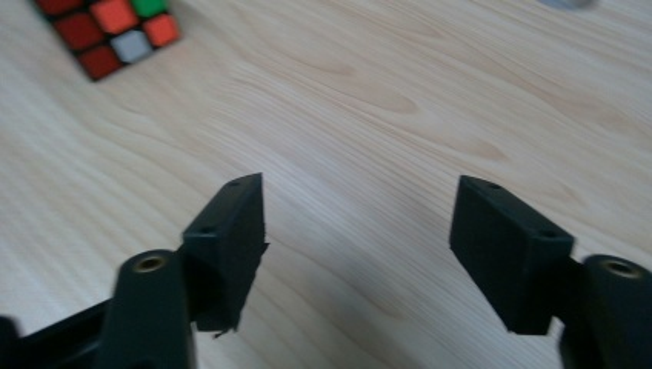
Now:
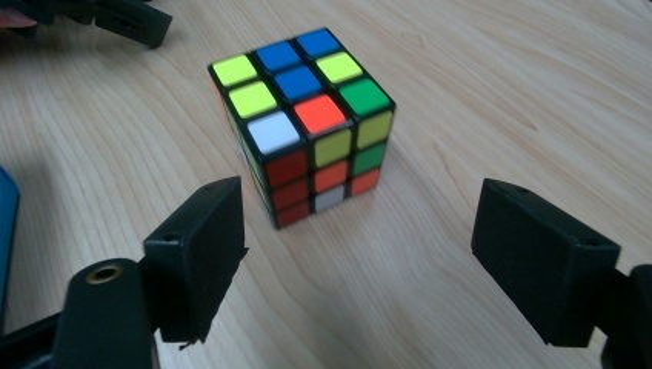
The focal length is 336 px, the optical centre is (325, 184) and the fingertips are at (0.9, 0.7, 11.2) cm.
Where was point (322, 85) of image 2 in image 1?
out of view
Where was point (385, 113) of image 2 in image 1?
out of view
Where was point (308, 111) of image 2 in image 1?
out of view
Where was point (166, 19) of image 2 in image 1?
out of view
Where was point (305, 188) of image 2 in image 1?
[92, 27]
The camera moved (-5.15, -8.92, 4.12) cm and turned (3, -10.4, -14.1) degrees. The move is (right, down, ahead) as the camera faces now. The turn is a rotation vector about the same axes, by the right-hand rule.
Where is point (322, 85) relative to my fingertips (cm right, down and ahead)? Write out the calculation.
Match in image 1: out of view, so can't triangulate
Depth ≈ 12.8 cm
Right of the camera = (x − centre x) × depth ÷ focal length = (322 − 325) × 12.8 ÷ 336 = -0.1 cm
Down from the camera = (y − centre y) × depth ÷ focal length = (85 − 184) × 12.8 ÷ 336 = -3.8 cm
From the fingertips = (right, down, depth) − fingertips = (-0.1, -3.8, 12.8) − (0.9, 0.7, 11.2) = (-1.0, -4.5, 1.6) cm
Between the fingers? no
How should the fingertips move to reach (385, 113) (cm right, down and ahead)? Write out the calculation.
Match in image 1: out of view, so can't triangulate
Depth ≈ 12.3 cm
Right of the camera = (x − centre x) × depth ÷ focal length = (385 − 325) × 12.3 ÷ 336 = 2.2 cm
Down from the camera = (y − centre y) × depth ÷ focal length = (113 − 184) × 12.3 ÷ 336 = -2.6 cm
From the fingertips = (right, down, depth) − fingertips = (2.2, -2.6, 12.3) − (0.9, 0.7, 11.2) = (1.3, -3.3, 1.1) cm
Between the fingers? no
